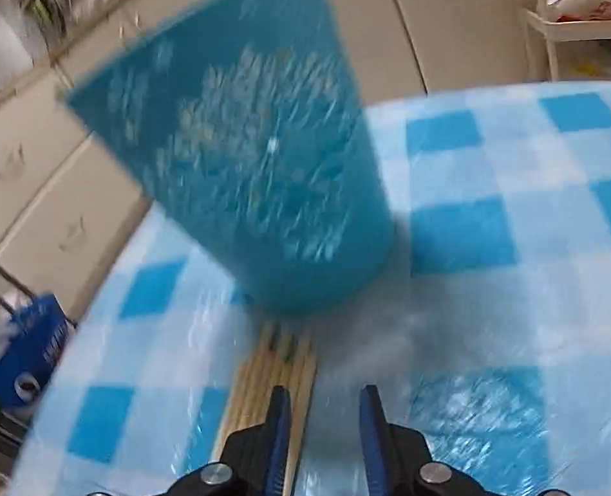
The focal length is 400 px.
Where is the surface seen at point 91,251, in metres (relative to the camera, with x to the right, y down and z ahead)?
(-0.723, -0.008, 1.200)

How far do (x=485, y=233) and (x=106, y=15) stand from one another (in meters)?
1.19

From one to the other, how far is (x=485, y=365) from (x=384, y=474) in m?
0.09

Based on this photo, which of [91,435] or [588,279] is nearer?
[588,279]

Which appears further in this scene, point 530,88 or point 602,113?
point 530,88

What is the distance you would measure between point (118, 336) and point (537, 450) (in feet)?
0.90

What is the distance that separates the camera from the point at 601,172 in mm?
187

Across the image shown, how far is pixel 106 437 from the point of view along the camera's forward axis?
0.20 m

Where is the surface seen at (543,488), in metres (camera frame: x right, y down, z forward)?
(0.084, 0.082, 0.101)

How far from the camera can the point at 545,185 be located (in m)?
0.20

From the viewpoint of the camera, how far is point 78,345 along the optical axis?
0.922 feet

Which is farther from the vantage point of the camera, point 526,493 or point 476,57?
point 476,57

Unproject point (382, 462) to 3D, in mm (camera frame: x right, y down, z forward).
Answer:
(17, 47, 77)

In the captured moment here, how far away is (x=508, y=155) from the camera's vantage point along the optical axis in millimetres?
231

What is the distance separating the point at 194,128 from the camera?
127mm

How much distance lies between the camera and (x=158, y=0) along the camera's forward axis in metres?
0.87

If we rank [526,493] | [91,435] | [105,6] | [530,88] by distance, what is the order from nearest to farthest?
1. [526,493]
2. [91,435]
3. [530,88]
4. [105,6]

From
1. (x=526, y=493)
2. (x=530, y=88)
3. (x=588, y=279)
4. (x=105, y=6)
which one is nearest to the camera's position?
(x=526, y=493)

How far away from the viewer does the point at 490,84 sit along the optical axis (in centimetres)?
93.2

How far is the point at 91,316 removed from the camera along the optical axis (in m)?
0.30

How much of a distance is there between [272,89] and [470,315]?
0.415 feet

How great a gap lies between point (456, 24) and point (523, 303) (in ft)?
3.10

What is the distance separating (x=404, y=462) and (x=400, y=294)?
0.12 m
